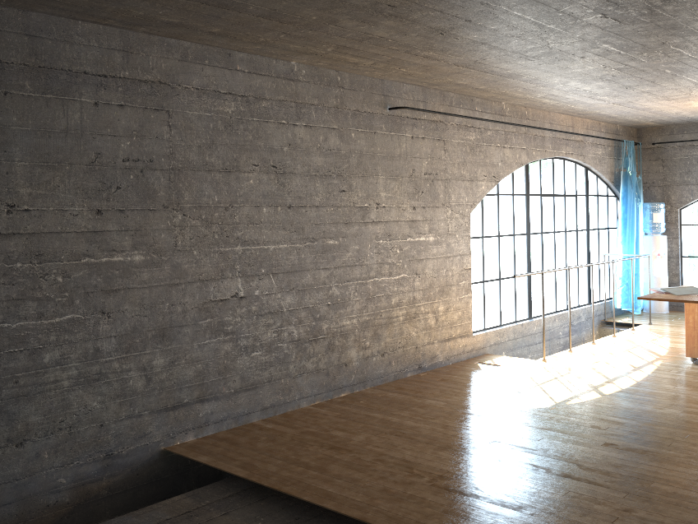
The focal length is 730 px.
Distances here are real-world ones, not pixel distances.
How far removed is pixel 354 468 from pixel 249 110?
7.92 feet

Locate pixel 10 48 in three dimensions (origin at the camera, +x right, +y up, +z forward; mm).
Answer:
(-1765, 1112, 3663)

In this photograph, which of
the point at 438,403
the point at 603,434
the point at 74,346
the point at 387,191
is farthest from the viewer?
the point at 387,191

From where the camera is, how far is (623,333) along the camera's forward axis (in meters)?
8.31

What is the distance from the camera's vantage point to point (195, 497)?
392 centimetres

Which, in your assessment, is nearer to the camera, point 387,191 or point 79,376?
point 79,376

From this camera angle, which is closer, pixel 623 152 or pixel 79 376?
pixel 79 376

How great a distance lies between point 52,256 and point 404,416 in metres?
2.57

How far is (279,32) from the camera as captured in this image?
14.2ft

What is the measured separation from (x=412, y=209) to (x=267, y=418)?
224 cm

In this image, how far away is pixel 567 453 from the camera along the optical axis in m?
4.31

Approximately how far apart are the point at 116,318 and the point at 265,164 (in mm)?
1503

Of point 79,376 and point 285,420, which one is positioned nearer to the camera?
point 79,376

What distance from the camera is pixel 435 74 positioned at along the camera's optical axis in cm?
579

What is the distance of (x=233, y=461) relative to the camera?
423cm

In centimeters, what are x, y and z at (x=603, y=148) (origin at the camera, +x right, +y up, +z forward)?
(327, 146, 932)

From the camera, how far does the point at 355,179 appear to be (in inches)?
226

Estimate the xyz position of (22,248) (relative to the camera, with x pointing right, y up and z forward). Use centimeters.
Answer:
(-171, 7, 377)

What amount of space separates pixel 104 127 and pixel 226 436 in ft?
6.79

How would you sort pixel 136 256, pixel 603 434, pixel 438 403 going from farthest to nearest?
pixel 438 403, pixel 603 434, pixel 136 256

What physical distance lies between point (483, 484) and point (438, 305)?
9.49 ft

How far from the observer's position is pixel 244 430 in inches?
190

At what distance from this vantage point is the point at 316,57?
5.03m
